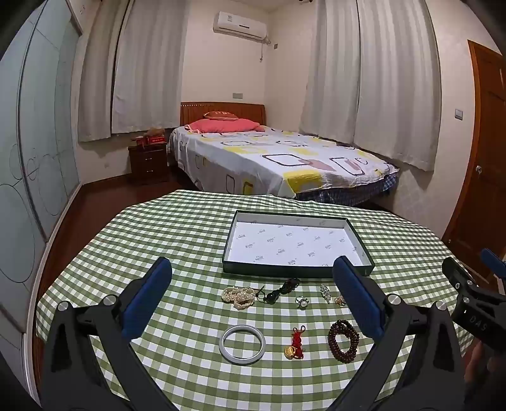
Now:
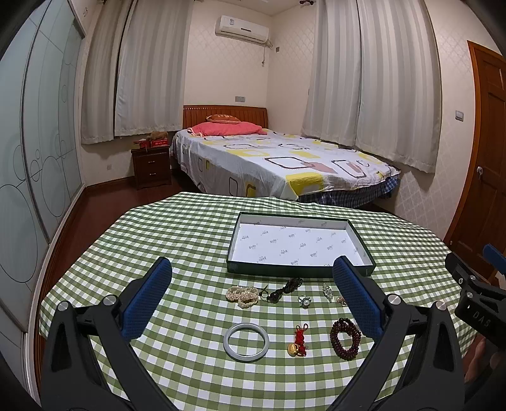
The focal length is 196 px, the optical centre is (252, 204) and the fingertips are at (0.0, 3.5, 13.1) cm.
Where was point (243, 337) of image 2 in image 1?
[239, 339]
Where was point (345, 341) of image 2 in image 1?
[343, 344]
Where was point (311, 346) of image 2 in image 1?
[308, 349]
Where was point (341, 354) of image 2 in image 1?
[339, 357]
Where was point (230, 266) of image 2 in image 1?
[226, 266]
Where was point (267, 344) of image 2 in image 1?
[263, 346]
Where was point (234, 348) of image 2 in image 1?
[230, 351]
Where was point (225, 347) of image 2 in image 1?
[221, 350]
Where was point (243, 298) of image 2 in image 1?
[239, 299]
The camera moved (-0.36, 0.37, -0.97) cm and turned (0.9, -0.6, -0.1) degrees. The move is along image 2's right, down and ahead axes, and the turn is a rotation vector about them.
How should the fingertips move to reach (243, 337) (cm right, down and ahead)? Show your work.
Same point in image 1: (239, 339)
Lens distortion: too large to triangulate
Depth by eye ≈ 25.4 cm
Right of the camera ≈ -1.5 cm
Down from the camera ≈ 20.9 cm
Offset = (right, down, depth) − fingertips = (-1.5, 20.9, 25.4) − (0.0, 3.5, 13.1) = (-1.5, 17.4, 12.3) cm
Would closing now pinch that exact spot? no
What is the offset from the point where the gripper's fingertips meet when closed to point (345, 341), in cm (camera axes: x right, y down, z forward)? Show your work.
Same point in image 1: (343, 344)
Lens distortion: too large to triangulate
Depth by eye ≈ 23.4 cm
Right of the camera ≈ 15.3 cm
Down from the camera ≈ 22.6 cm
Offset = (right, down, depth) − fingertips = (15.3, 22.6, 23.4) − (0.0, 3.5, 13.1) = (15.3, 19.1, 10.3) cm
Would closing now pinch that exact spot? no
